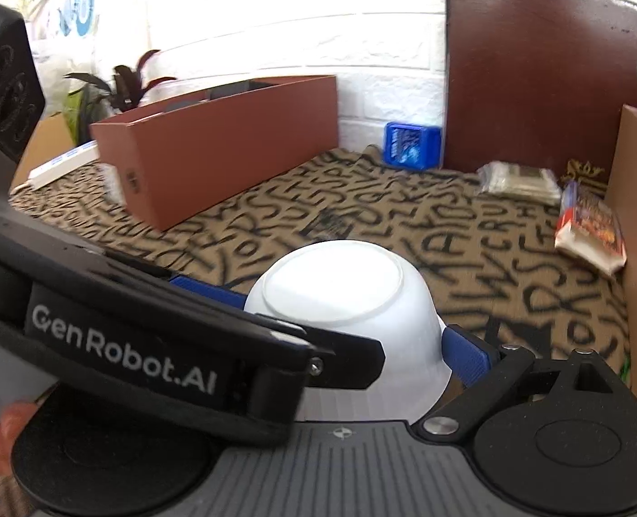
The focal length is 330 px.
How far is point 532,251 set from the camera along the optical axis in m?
0.227

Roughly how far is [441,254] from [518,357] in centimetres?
16.3

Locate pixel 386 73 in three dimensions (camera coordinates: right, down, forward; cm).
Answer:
(8.5, -24.2, 38.7)

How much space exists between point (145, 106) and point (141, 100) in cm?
28.1

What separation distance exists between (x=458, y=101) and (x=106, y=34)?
3.170 ft

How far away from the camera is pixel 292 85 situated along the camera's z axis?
1.157 feet

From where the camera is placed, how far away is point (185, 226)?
1.005ft

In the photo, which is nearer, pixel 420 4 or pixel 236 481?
pixel 236 481

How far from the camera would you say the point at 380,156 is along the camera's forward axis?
0.408 m

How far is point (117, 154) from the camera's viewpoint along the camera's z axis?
0.294 m

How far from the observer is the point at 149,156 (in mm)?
261

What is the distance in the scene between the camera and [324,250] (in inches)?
6.05

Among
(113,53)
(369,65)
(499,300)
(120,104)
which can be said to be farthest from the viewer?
(113,53)

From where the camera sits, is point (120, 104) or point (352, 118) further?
point (120, 104)

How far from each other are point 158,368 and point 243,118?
1.038 feet

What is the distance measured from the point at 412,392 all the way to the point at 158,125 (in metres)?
0.277

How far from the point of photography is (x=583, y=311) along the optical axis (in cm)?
17.0

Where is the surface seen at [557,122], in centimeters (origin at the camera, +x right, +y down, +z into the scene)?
(26.2, -15.0, 28.3)

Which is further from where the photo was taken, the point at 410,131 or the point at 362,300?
the point at 410,131

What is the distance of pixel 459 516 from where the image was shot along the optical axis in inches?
1.31

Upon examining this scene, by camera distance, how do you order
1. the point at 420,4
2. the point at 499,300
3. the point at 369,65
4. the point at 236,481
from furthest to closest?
the point at 369,65
the point at 420,4
the point at 499,300
the point at 236,481

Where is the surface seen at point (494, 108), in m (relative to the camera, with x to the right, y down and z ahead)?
(0.199, -0.172, 0.321)

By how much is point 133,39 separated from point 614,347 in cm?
99.5
